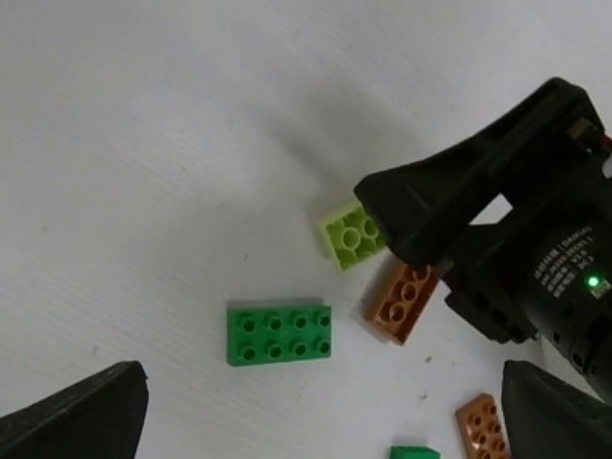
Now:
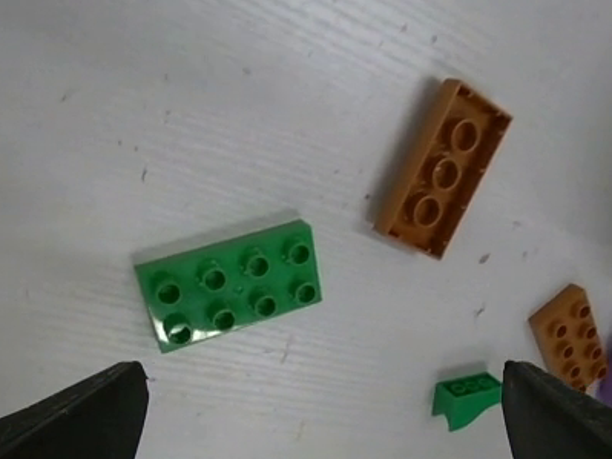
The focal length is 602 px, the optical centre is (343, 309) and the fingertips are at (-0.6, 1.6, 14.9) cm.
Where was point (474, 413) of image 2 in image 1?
out of view
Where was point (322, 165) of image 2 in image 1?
[340, 275]
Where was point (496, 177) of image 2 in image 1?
[437, 305]
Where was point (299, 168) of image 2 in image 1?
[328, 274]
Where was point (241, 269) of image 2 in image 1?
[290, 321]
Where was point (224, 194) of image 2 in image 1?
[286, 279]
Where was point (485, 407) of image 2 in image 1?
out of view
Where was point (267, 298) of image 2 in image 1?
[301, 344]
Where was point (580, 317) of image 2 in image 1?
[490, 413]
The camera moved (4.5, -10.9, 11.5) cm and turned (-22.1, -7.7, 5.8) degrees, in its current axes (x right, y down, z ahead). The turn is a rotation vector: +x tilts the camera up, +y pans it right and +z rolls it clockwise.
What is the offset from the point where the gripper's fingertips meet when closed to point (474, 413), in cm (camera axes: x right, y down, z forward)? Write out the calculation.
In image 1: out of view, so can't triangulate
Depth ≈ 29.0 cm
Right of the camera = (x − centre x) × depth ÷ focal length = (474 − 343) × 29.0 ÷ 602 = 6.3 cm
Down from the camera = (y − centre y) × depth ÷ focal length = (413 − 309) × 29.0 ÷ 602 = 5.0 cm
From the fingertips = (right, down, depth) − fingertips = (6.3, 5.0, 29.0) − (-0.6, 1.6, 14.9) = (6.9, 3.4, 14.1) cm
Would the fingertips close on that exact spot? no
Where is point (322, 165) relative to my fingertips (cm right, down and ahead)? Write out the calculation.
In image 1: (340, 275)
Lens distortion: small
Corrected for the turn = (340, 275) rotated by (22.1, 7.7, -5.8) degrees = (410, 19)
Shift in y = 19 − 165 = -146 px
Pixels from centre = 19 − 309 = -290 px
Depth = (focal length × move down − pixels from centre × move ahead) ÷ shift = (602 × (-10.9) − (-290) × 11.5) ÷ (-146) = (-6561.8 − (-3335)) ÷ (-146) = -3226.8 ÷ (-146) = 22.1 cm
Right of the camera = (x − centre x) × depth ÷ focal length = (322 − 343) × 22.1 ÷ 602 = -0.8 cm
Down from the camera = (y − centre y) × depth ÷ focal length = (165 − 309) × 22.1 ÷ 602 = -5.3 cm
From the fingertips = (right, down, depth) − fingertips = (-0.8, -5.3, 22.1) − (-0.6, 1.6, 14.9) = (-0.2, -6.9, 7.2) cm
Would the fingertips close on that exact spot? no
